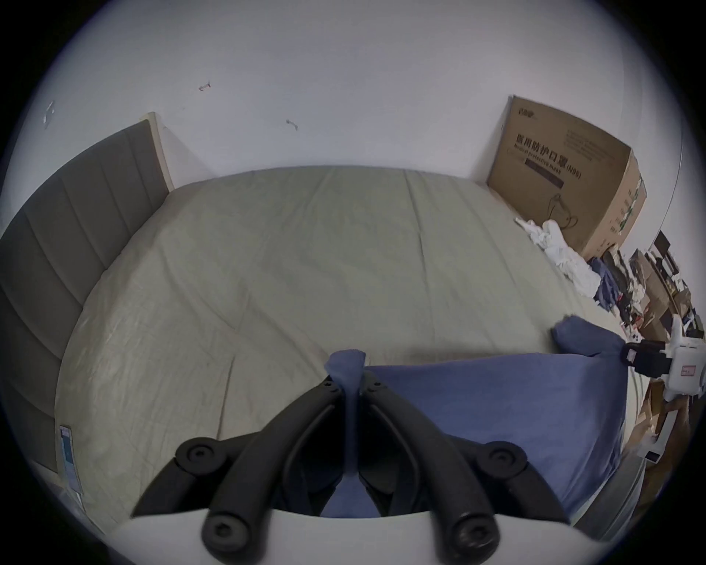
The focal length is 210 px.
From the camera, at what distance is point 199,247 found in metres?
0.375

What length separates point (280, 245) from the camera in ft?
1.260

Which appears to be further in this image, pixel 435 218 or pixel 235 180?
pixel 235 180

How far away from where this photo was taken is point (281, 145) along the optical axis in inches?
26.19

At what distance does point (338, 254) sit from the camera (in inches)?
14.84

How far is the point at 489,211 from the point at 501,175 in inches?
15.24

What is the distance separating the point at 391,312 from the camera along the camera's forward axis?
0.987ft

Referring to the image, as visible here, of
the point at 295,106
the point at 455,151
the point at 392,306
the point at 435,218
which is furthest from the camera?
the point at 455,151

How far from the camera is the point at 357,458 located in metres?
0.086

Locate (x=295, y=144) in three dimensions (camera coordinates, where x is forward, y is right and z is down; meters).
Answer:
(0.672, -0.221, -0.537)

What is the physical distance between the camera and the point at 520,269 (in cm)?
40.0

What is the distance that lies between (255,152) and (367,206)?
55.5 centimetres

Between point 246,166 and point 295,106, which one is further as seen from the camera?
point 246,166

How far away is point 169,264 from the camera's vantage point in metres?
0.334

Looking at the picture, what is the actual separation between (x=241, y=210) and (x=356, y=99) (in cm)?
57.4

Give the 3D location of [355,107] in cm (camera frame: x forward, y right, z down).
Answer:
(59.1, 1.0, -64.7)

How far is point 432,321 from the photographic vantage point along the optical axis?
0.962 feet

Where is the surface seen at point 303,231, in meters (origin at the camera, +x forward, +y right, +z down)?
(0.420, -0.103, -0.109)

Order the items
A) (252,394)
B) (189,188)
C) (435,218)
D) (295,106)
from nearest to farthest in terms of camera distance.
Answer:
(252,394)
(435,218)
(295,106)
(189,188)

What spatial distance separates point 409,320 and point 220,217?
50.6cm

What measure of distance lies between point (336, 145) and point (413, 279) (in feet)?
2.154

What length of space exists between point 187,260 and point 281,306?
10.08 inches

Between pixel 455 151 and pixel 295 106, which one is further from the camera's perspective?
pixel 455 151
